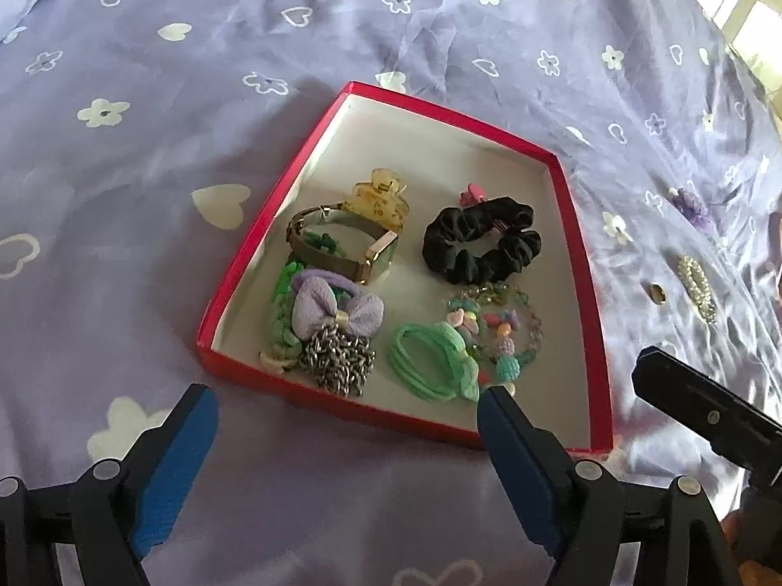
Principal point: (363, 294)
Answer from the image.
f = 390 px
Estimate the offset from the camera to the lilac bow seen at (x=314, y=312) in inches, expressed along x right, y down, z forward. [-0.6, 0.5, 7.1]
